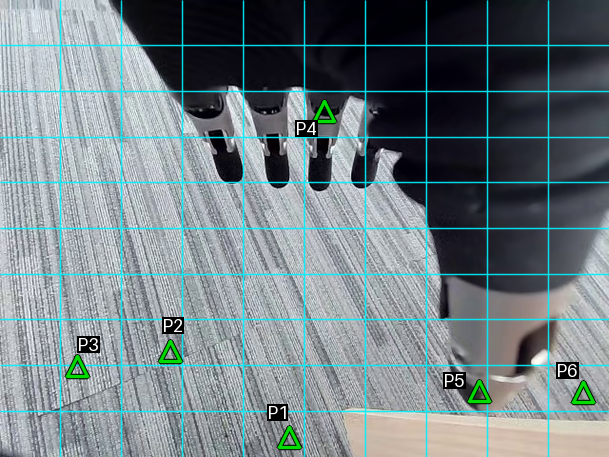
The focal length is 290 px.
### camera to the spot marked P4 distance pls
roughly 5.0 in

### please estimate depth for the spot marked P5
roughly 2.6 in

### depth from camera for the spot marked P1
roughly 17.7 in

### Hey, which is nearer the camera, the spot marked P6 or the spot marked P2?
the spot marked P2

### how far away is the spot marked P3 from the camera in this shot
roughly 16.2 in

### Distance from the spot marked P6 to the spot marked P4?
roughly 37.1 in

